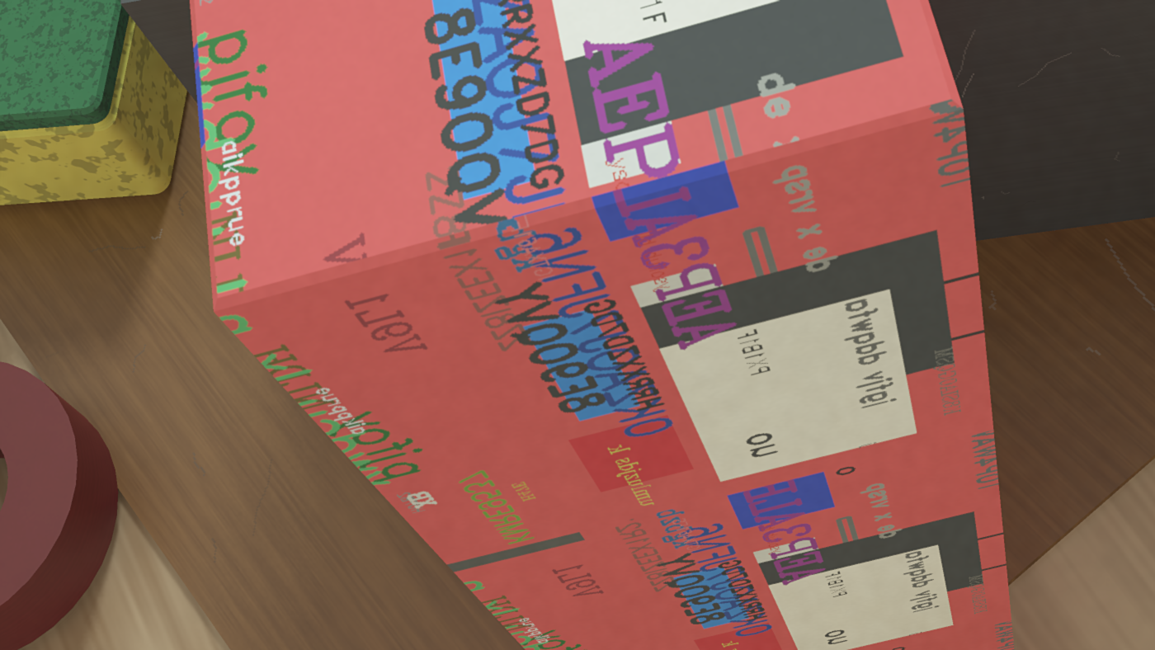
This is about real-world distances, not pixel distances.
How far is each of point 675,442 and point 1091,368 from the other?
6.91 inches

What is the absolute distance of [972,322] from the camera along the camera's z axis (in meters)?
0.196

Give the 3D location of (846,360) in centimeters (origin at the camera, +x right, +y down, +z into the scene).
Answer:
(2.9, 0.4, 19.9)

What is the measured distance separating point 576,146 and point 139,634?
0.253 metres

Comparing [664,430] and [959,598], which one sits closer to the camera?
[664,430]

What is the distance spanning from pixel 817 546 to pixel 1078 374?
133 millimetres

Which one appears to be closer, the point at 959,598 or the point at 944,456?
the point at 944,456

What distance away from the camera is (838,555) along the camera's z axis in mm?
252

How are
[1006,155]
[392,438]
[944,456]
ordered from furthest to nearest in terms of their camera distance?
[1006,155] > [944,456] > [392,438]

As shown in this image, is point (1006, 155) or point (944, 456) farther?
point (1006, 155)

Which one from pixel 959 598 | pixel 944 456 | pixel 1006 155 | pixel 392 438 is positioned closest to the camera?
pixel 392 438

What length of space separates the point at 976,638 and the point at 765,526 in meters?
0.074

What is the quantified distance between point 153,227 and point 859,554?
0.762 ft

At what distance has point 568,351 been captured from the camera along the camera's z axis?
18.7 cm

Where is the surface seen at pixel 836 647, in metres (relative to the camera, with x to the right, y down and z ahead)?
(0.041, 0.051, 0.288)

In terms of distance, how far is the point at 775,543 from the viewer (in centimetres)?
24.4

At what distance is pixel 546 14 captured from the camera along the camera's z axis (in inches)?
6.83

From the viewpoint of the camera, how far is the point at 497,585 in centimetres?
24.1

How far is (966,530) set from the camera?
0.825ft

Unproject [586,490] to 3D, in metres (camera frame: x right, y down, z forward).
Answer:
(0.001, 0.020, 0.218)

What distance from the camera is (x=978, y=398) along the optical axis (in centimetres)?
21.3

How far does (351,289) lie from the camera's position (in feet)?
0.554

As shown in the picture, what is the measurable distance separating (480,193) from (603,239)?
1.2 cm
